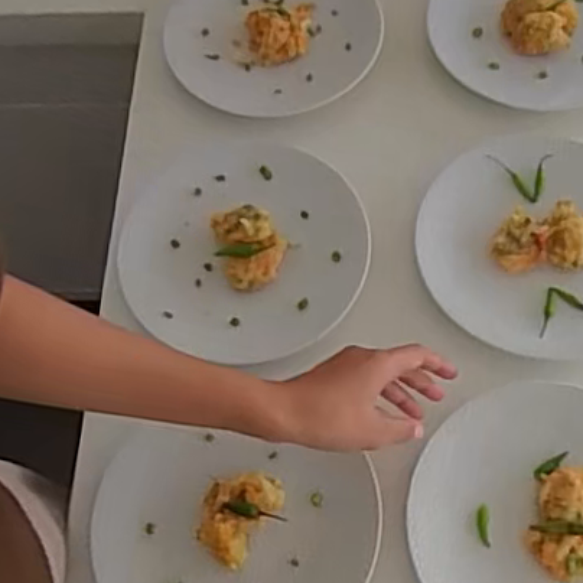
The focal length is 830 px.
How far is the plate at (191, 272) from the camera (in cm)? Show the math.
Edges: (116, 254), (371, 254)
Physical size ≈ 21.5 cm
Size in pixels = 371 − 116 = 255 px
Distance = focal length × physical size ÷ size in pixels = 830 × 21.5 ÷ 255 = 70.0 cm
